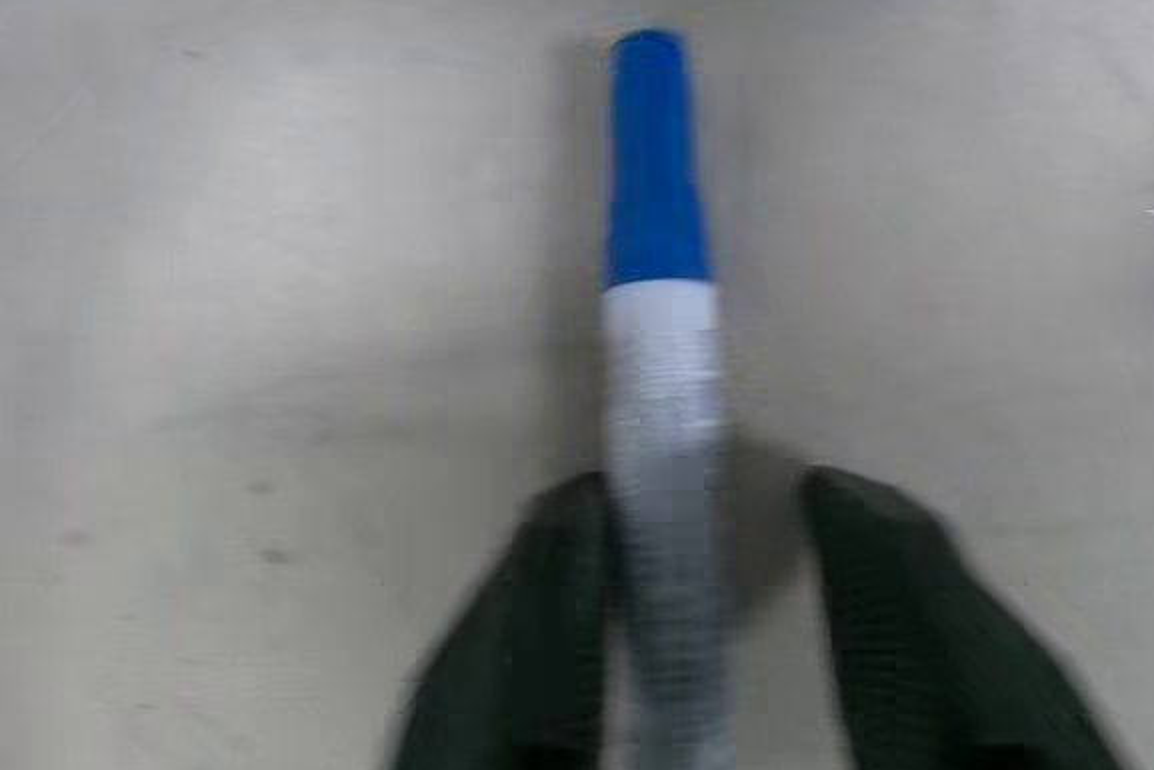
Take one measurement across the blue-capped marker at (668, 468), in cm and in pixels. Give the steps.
Physical size ≈ 1.3 cm
Endpoints: (606, 471), (724, 466)
Size in the image = √((724 - 606)² + (471 - 466)²) = 118 px
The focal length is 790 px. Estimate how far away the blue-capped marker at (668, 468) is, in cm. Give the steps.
Distance from the camera = focal length × physical size / size in the image = 790 × 1.3 / 118 = 8.7 cm
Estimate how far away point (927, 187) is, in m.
0.10
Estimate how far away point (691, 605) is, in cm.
8.6
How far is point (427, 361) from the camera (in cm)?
9.6
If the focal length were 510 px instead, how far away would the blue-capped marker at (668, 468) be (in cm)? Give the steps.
Distance from the camera = focal length × physical size / size in the image = 510 × 1.3 / 118 = 5.6 cm
